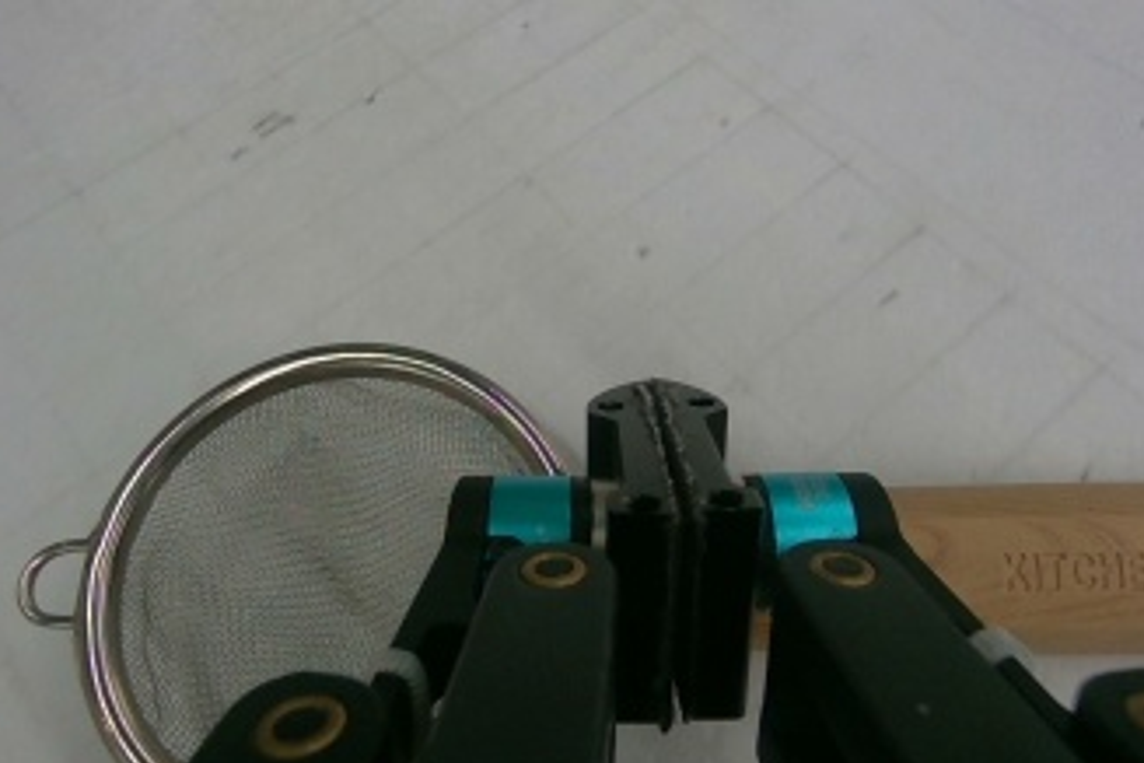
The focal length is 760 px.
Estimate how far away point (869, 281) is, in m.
0.14
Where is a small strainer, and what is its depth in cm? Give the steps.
Location: (264, 544)
Edge pixels: (97, 718), (460, 364)
Span in the image = √((460 - 97)² + (718 - 364)²) = 507 px
True span ≈ 7.6 cm
Depth = focal length × true span / span in the image = 760 × 7.6 / 507 = 11.4 cm
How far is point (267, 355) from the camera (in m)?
0.14
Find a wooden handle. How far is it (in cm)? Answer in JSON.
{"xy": [1103, 568], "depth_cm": 9.6}
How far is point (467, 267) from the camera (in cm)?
14.3
